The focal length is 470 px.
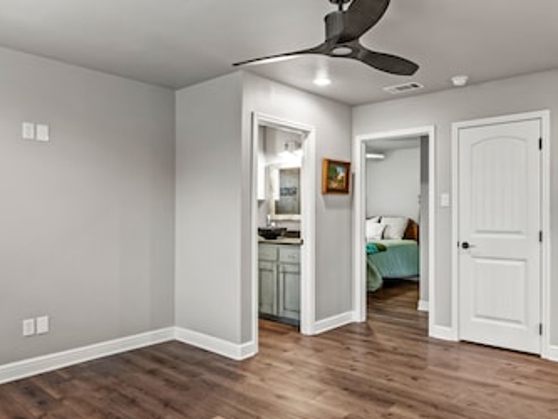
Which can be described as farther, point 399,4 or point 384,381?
point 384,381

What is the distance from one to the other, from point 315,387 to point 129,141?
2632 mm

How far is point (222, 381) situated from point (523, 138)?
3.17 metres

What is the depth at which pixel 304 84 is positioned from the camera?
170 inches

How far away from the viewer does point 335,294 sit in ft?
16.1

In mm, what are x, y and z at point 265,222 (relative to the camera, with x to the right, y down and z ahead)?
(-171, 181, 6786)

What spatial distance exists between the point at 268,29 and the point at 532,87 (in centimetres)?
237

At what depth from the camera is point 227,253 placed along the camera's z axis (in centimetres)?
404

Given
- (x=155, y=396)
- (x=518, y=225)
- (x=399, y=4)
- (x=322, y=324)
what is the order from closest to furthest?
(x=399, y=4) < (x=155, y=396) < (x=518, y=225) < (x=322, y=324)

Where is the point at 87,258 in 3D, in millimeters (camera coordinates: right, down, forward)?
(-1560, 408, 3984)

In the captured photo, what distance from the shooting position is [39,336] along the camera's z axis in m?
3.72

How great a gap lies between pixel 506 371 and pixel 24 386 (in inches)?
140

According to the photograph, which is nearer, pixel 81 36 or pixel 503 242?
pixel 81 36

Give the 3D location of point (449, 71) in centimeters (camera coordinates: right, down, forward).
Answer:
(144, -116, 384)

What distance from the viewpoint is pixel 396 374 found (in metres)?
3.48

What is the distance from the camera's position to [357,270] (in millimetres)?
5091

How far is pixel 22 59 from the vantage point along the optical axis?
11.9 feet

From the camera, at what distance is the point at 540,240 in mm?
3811

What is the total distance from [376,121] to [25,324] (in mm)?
3696

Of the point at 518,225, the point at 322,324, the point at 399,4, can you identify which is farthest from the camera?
the point at 322,324

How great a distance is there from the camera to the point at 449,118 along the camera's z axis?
4.41 metres

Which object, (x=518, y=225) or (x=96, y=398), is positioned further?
(x=518, y=225)

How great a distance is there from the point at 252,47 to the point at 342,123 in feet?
6.19
